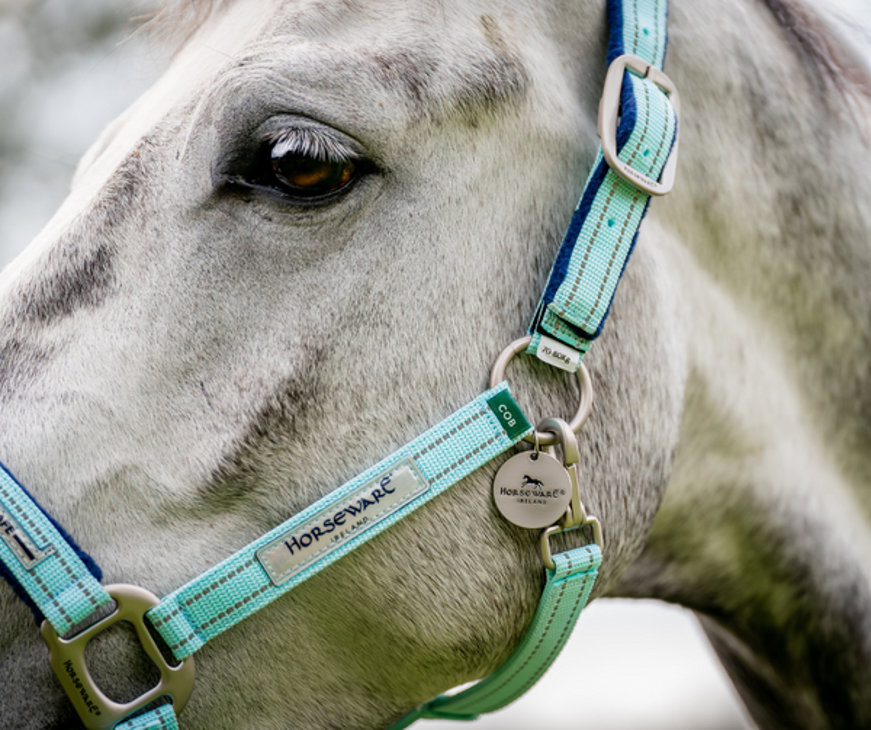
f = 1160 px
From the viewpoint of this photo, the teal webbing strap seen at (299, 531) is 17.8 inches away.
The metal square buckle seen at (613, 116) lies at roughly 19.4 inches from the camera.
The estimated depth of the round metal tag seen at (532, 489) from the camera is 18.5 inches.
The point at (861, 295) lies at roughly 22.9 inches from the camera.
